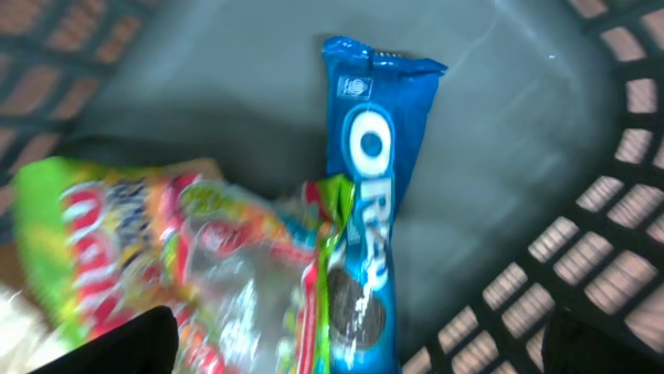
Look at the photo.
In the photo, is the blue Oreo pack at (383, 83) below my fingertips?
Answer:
No.
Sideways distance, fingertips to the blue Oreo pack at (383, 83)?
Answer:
Right by 16 millimetres.
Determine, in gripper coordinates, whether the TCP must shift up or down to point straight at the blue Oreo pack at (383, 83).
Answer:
Up.
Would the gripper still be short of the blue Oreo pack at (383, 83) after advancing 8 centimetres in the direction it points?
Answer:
Yes.
